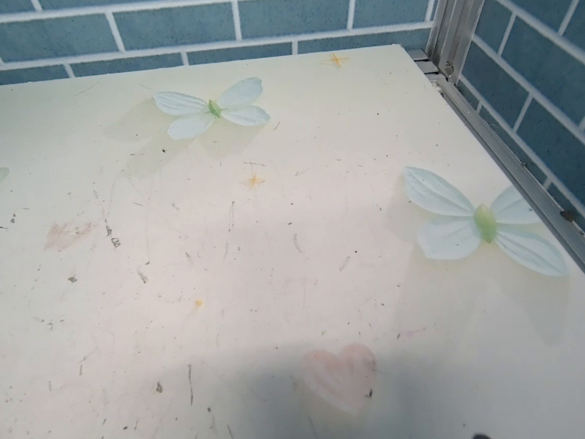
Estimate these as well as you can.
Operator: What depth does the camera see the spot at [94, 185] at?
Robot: 25.8 centimeters
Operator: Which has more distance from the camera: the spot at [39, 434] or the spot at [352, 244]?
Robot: the spot at [352, 244]
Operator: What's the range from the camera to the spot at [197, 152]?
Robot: 28.2 centimeters
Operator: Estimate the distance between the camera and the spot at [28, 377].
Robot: 16.3 centimeters
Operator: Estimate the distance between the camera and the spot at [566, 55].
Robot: 29.7 centimeters
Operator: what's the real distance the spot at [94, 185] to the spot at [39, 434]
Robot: 16.2 centimeters
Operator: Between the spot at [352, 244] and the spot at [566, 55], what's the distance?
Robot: 24.4 centimeters
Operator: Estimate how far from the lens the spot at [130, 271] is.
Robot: 20.6 centimeters
